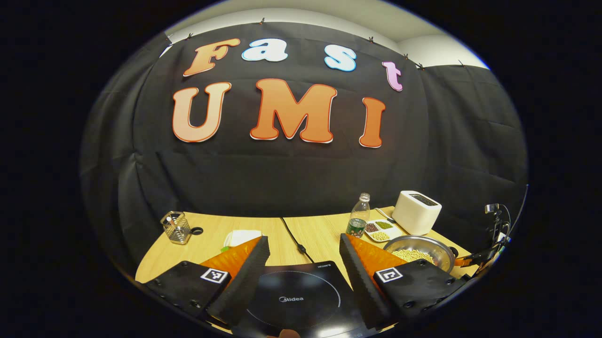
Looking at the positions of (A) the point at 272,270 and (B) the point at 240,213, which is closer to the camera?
(A) the point at 272,270

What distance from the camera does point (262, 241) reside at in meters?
0.130

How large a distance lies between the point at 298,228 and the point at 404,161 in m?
0.781

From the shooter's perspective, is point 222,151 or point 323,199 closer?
point 222,151

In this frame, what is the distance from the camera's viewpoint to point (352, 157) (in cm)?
70.5

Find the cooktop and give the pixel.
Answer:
(301, 300)

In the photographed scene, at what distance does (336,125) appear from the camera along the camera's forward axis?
0.650 meters

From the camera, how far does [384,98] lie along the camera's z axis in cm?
67.0

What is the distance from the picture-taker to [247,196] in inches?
25.21

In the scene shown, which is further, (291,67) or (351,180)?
(351,180)

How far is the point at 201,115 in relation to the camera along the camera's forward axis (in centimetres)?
51.3

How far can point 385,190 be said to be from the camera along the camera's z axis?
80.1 centimetres

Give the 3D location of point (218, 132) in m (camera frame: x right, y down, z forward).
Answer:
(-0.339, -0.183, 0.541)

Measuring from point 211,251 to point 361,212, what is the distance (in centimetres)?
49.6

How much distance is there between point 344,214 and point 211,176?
2.121 ft

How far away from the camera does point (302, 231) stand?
0.542m

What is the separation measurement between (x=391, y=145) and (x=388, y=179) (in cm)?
22.8

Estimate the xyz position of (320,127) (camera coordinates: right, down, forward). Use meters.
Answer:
(0.086, -0.218, 0.636)
